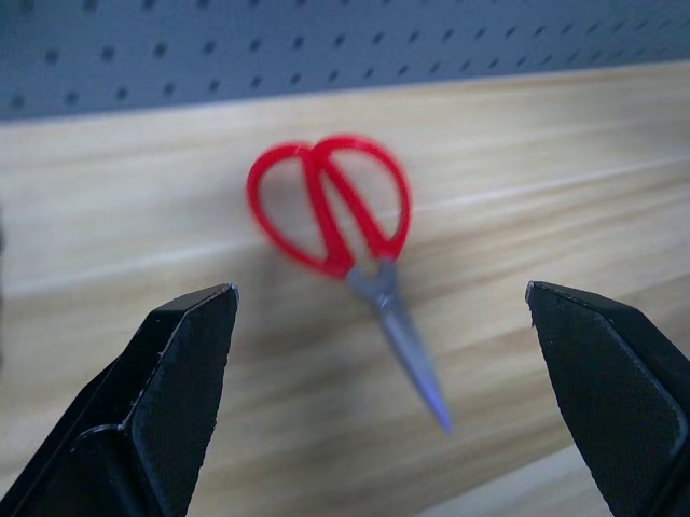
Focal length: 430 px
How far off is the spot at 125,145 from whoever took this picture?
Close to 235 mm.
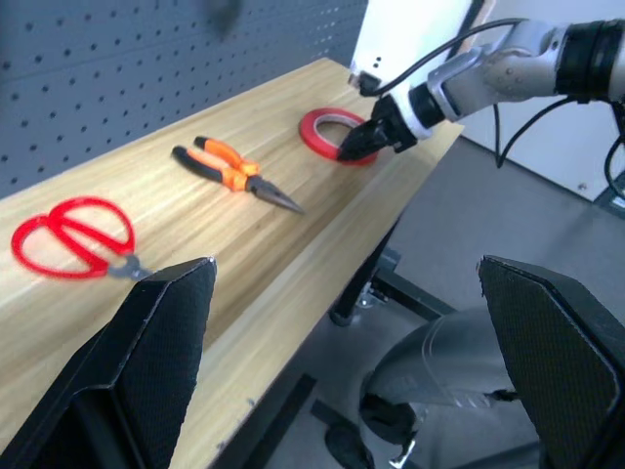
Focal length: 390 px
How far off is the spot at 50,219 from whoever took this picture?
Close to 331 mm.
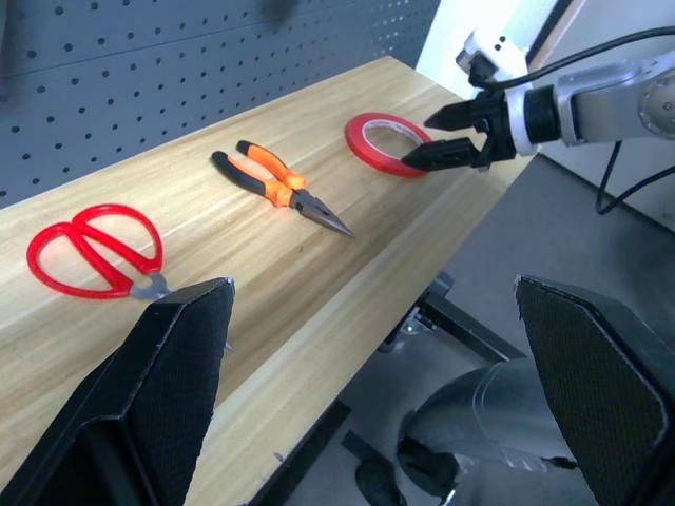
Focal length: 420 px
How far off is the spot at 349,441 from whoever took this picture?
Close to 881 mm.
